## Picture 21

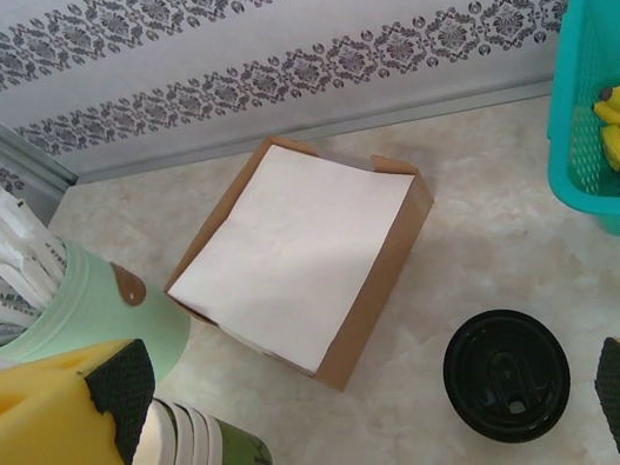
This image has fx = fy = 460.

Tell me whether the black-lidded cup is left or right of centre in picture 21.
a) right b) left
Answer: a) right
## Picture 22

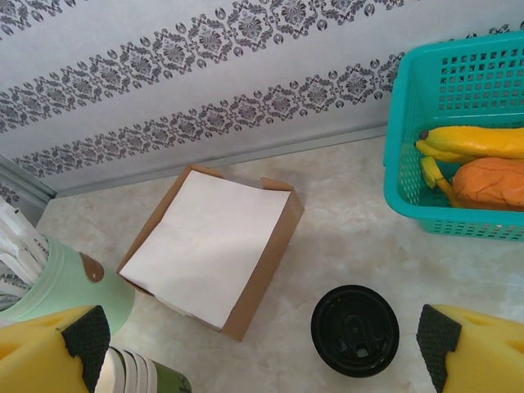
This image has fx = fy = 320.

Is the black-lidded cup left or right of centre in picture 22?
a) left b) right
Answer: b) right
